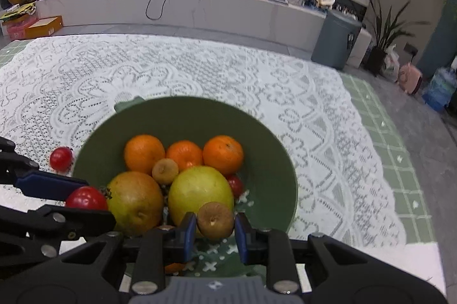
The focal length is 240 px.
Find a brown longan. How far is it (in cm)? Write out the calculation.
Position in the image: (215, 220)
Edges: (214, 201), (217, 240)
Apparent size = √((217 - 214)² + (240 - 201)²) = 39 px
True size ≈ 2.5 cm
Distance from the camera = focal length × true size / apparent size = 240 × 2.5 / 39 = 15.4 cm
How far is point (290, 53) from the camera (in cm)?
151.5
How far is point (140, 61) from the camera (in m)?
0.453
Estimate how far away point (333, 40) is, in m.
1.281
